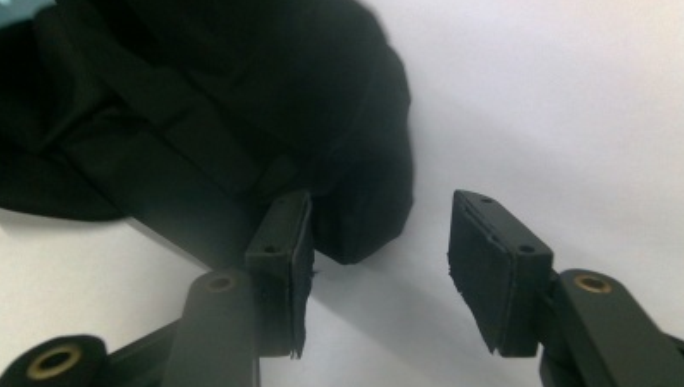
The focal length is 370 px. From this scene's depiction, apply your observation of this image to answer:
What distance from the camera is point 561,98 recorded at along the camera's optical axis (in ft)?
0.614

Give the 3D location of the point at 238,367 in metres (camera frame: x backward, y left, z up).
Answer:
(-0.051, 0.014, -0.024)

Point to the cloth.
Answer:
[198, 102]

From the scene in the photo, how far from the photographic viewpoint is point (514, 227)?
7.9 cm

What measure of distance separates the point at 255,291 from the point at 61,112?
0.592 feet

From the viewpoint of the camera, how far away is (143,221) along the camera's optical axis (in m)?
0.172

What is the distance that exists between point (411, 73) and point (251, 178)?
0.116 meters

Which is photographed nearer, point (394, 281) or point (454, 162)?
point (394, 281)

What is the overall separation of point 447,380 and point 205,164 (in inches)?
5.05

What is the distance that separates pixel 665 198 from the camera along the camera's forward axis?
14.8cm

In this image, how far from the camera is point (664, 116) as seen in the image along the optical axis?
17.2 cm

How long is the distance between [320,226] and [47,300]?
12.6 cm

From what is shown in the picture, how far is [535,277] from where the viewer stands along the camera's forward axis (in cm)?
6.9

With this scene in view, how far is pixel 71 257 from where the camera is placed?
0.565ft

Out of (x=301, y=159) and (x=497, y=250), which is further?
(x=301, y=159)

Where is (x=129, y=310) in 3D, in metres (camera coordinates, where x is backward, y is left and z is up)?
(-0.153, 0.087, -0.048)

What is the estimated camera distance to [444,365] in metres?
0.125

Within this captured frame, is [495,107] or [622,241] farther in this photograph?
[495,107]
